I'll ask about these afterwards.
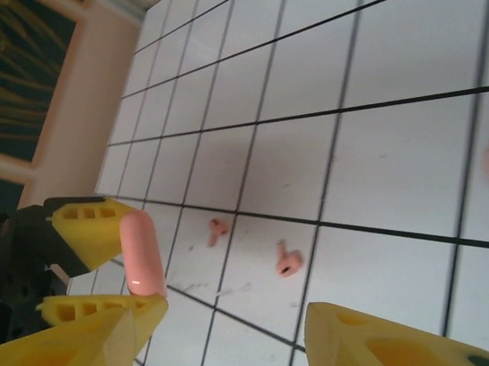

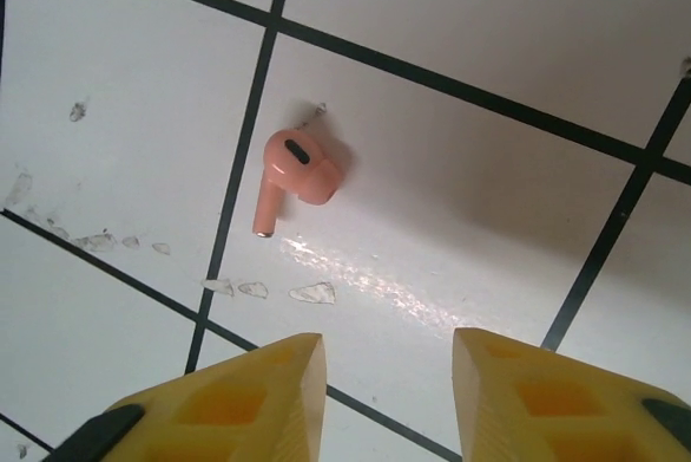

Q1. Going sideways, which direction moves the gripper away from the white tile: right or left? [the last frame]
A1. right

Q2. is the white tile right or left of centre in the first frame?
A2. right

